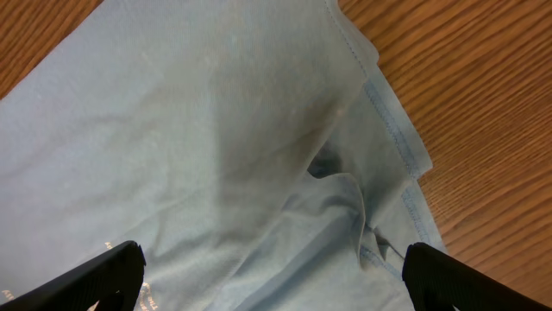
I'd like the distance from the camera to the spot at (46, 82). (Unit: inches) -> 7.9
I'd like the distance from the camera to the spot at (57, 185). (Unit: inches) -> 8.9
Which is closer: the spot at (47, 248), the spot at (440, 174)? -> spot at (440, 174)
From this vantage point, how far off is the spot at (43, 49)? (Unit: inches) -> 7.6
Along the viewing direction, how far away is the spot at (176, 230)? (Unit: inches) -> 9.1
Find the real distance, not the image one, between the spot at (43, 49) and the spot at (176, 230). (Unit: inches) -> 6.4
